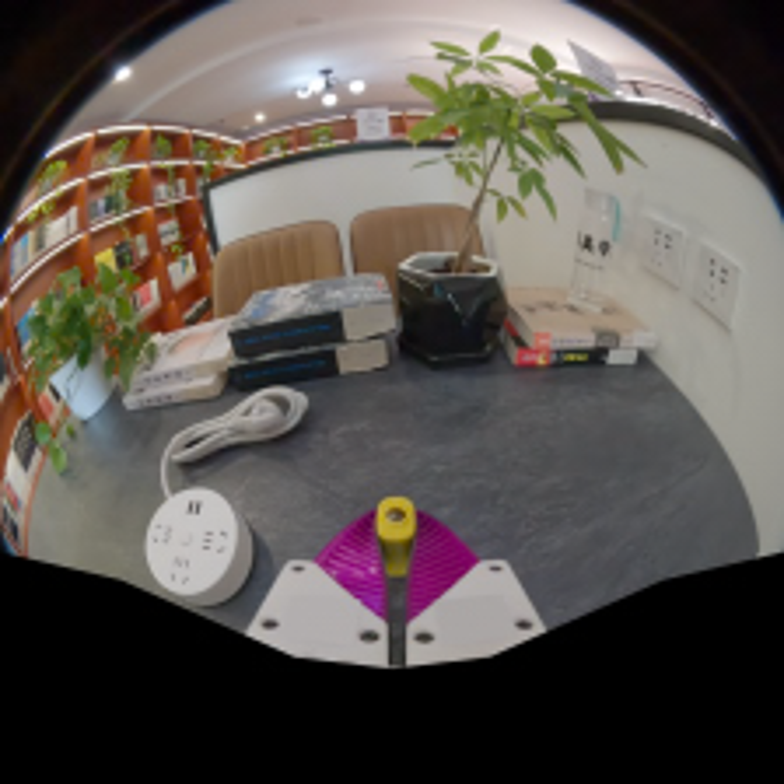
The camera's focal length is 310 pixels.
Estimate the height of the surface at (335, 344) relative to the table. 4.3 cm
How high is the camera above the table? 21.3 cm
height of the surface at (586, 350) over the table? 2.4 cm
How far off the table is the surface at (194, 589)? 3.0 cm
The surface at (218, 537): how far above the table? 3.0 cm
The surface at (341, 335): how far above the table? 5.3 cm
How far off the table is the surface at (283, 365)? 2.8 cm
